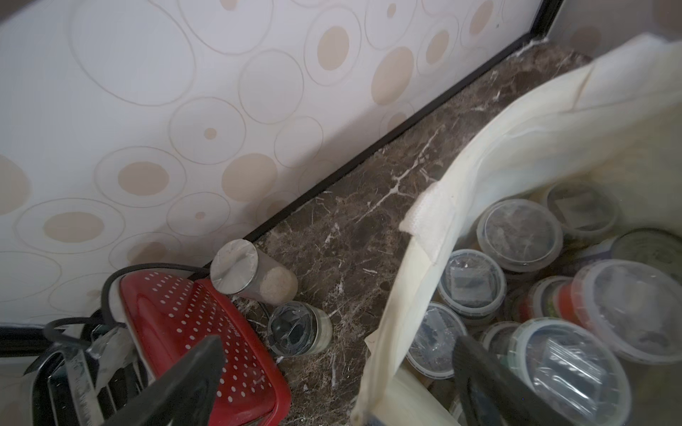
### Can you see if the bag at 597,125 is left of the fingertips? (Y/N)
N

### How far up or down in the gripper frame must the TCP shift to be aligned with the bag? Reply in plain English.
60 millimetres up relative to the gripper axis.

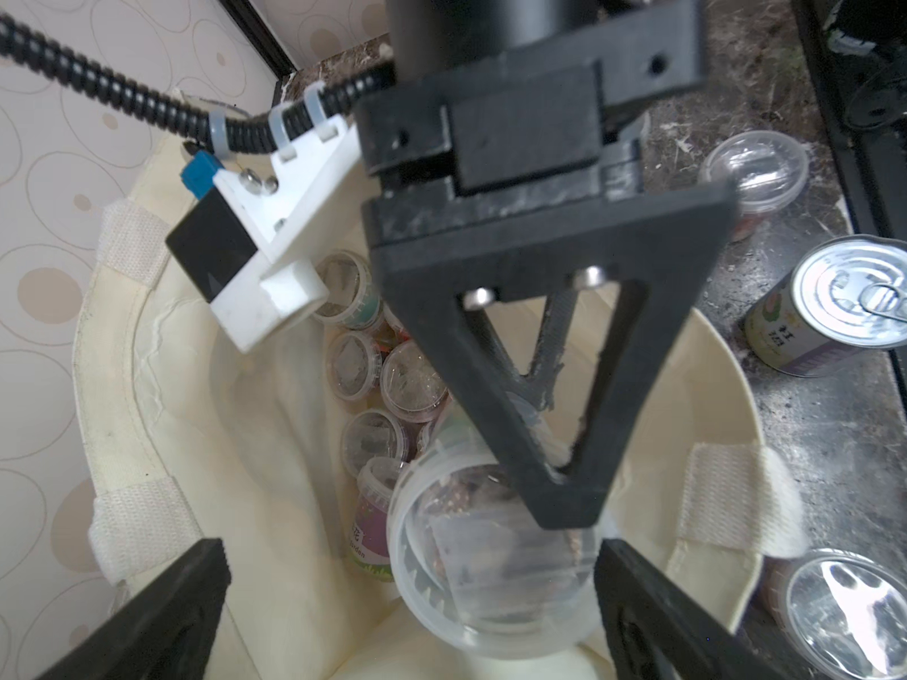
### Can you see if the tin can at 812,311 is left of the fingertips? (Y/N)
N

